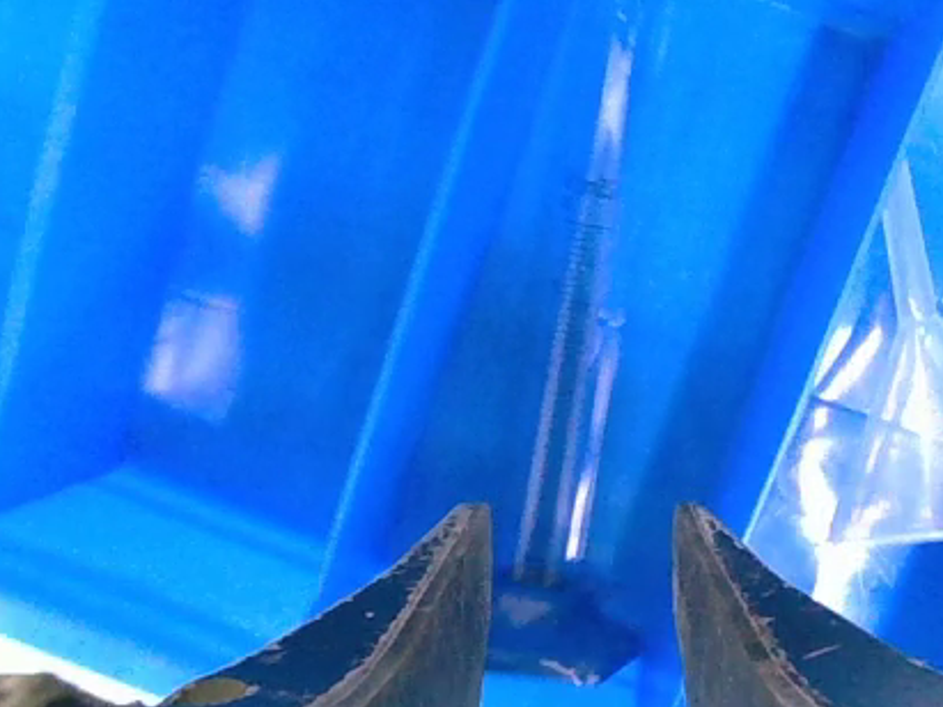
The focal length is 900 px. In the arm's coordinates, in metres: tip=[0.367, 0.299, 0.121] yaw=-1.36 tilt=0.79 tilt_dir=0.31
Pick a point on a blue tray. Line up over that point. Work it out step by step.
Blue tray: at (216, 148)
Spot straight below the gripper: (619, 449)
Offset right in the picture ≈ -0.107 m
Offset up in the picture ≈ 0.082 m
Picture right, in the arm's axes = (cos(yaw), sin(yaw)) = (cos(-1.36), sin(-1.36)) = (0.209, -0.978)
Picture up, in the arm's axes = (-sin(yaw), cos(yaw)) = (0.978, 0.209)
Move = offset right * picture right + offset up * picture up = -0.107 * (0.209, -0.978) + 0.082 * (0.978, 0.209) = (0.058, 0.122) m
Target = tip + move = (0.367, 0.299) + (0.058, 0.122) = (0.425, 0.421) m
Distance to move = sqrt(0.058^2 + 0.122^2) = 0.135 m
Lined up already (within 0.02 m)? 0.135 >= 0.02, so no
